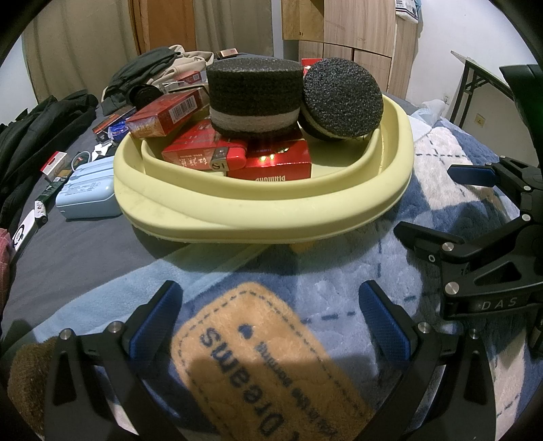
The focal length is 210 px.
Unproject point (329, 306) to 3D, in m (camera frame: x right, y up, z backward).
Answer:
(0.034, -0.046, -0.108)

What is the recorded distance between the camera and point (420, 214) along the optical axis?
0.441ft

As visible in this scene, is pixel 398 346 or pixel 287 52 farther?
pixel 287 52

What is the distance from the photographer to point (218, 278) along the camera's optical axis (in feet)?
0.39

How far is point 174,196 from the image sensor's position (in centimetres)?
9.3

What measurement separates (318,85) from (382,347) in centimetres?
18.2

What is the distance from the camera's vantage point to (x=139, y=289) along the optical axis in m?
0.11

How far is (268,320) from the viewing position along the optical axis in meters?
0.10

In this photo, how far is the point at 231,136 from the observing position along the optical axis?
0.431ft

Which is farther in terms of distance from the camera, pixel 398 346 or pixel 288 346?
pixel 288 346

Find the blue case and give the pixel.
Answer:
(87,197)

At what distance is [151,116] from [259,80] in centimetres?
8.5

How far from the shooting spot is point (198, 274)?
0.399 ft

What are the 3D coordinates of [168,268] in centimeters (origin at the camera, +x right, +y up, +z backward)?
(-6.5, -2.9, -12.4)

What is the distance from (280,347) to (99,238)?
0.17m

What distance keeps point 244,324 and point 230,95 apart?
5.27 inches

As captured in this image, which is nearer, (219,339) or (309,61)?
(219,339)

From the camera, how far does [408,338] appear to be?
63 millimetres
